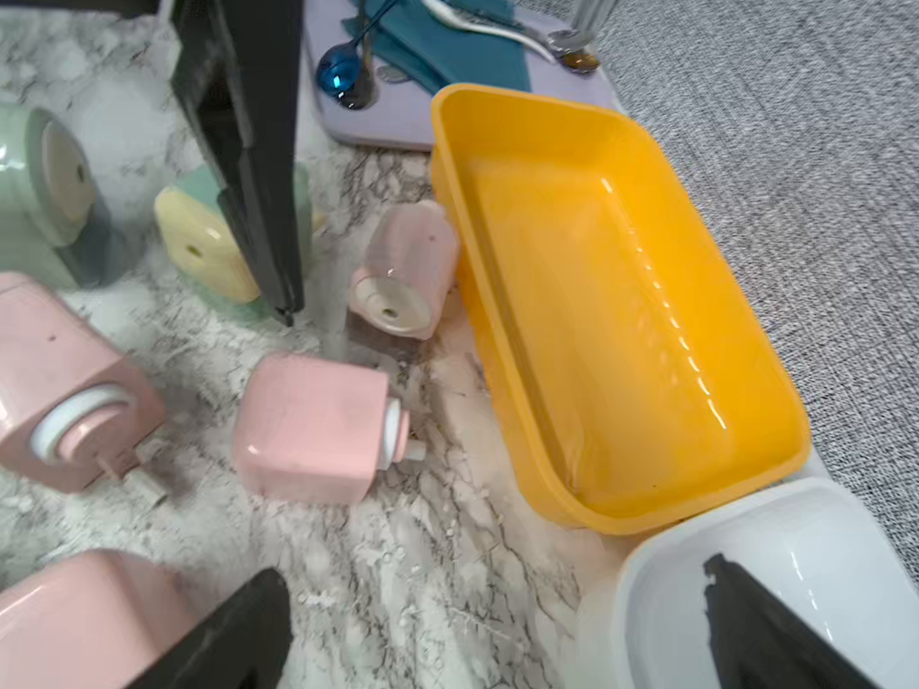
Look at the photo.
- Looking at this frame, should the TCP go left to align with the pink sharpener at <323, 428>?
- Yes
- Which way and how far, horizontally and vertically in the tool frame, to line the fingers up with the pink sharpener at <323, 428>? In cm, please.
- Left: 8.3 cm, down: 3.1 cm
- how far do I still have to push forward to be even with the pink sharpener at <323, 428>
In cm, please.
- 10.1 cm
